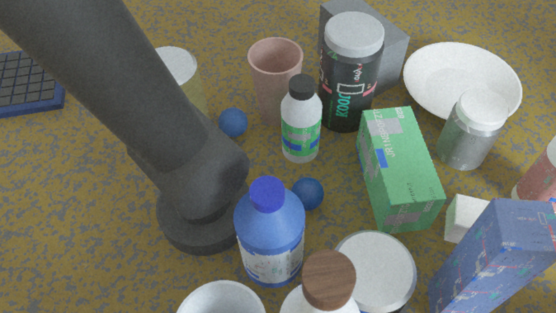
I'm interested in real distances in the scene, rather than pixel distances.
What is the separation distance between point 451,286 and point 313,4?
1.806ft

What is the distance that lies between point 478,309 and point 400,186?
0.138 metres

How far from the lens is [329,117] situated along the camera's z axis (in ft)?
1.845

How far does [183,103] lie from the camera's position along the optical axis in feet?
1.102

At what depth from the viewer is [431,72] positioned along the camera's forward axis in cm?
64.5

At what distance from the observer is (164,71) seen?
0.309 metres

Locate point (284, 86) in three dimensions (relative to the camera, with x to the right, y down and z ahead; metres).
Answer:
(0.008, -0.086, 0.524)

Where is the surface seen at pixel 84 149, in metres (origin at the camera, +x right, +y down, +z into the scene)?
(-0.257, -0.010, 0.580)

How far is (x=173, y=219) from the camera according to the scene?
476 millimetres

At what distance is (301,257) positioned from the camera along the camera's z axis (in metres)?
0.446

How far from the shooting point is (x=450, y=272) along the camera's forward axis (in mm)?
385

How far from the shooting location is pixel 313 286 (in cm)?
22.9

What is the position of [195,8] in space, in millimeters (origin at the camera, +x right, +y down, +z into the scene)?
(-145, -259, 757)

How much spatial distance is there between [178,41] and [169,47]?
0.610ft

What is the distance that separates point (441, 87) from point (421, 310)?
1.098ft

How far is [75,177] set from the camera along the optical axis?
554 mm
